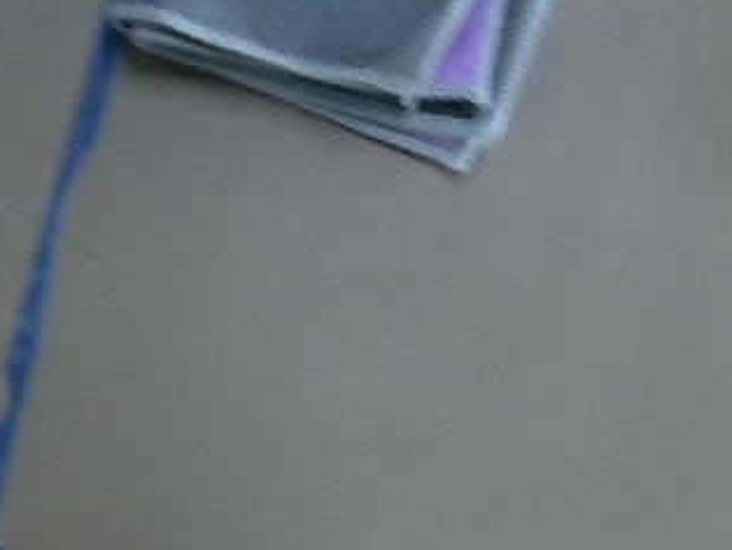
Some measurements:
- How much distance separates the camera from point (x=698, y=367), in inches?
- 14.8 inches
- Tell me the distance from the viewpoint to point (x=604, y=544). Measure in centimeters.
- 36.9 centimeters
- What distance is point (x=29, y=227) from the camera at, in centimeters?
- 35.2 centimeters
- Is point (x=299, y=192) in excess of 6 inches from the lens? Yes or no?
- yes
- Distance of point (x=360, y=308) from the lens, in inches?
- 14.3 inches
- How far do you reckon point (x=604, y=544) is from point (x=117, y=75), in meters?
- 0.227 meters
